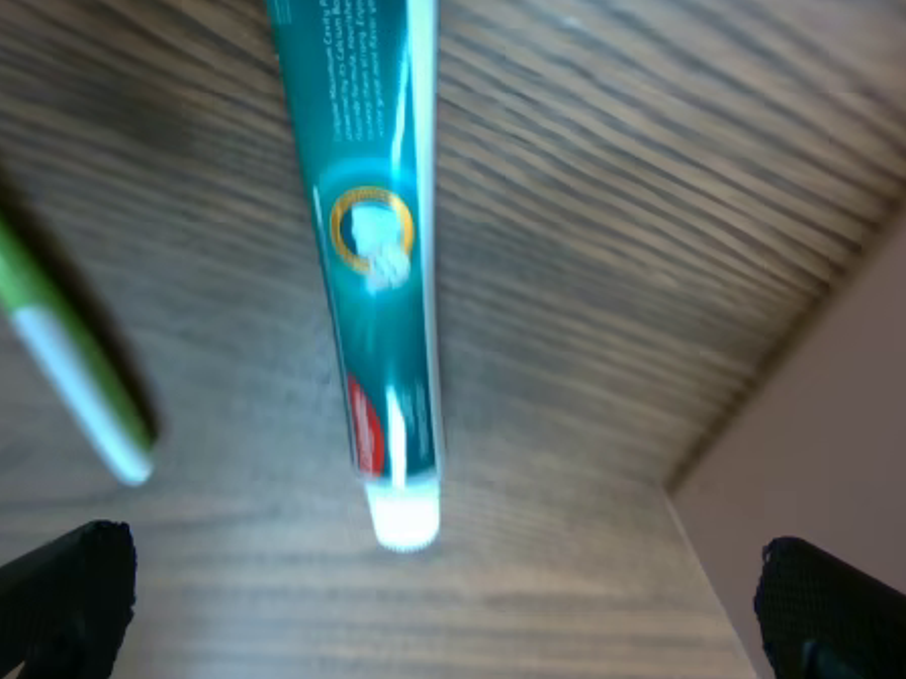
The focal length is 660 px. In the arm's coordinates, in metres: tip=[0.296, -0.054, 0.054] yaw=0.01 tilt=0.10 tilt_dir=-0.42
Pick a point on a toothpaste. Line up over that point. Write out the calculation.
Toothpaste: at (352, 11)
Going straight down, the gripper lands at: (419, 404)
Offset right in the picture ≈ -0.009 m
Offset up in the picture ≈ 0.070 m
Picture right, in the arm's axes = (cos(yaw), sin(yaw)) = (cos(0.01), sin(0.01)) = (1.000, 0.010)
Picture up, in the arm's axes = (-sin(yaw), cos(yaw)) = (-0.010, 1.000)
Move = offset right × picture right + offset up × picture up = -0.009 × (1.000, 0.010) + 0.070 × (-0.010, 1.000) = (-0.010, 0.070) m
New position = tip + move = (0.296, -0.054) + (-0.010, 0.070) = (0.286, 0.016) m
Distance to move = √((-0.010)² + 0.070²) = 0.071 m
Lined up already (within 0.02 m)? 0.071 ≥ 0.02, so no
